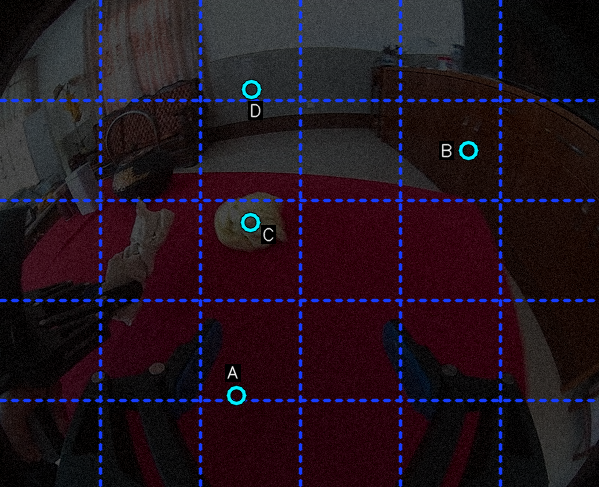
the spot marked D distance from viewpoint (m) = 1.891
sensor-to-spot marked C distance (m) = 0.216
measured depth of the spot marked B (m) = 0.862
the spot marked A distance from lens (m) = 0.139
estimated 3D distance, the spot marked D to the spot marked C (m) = 2.456
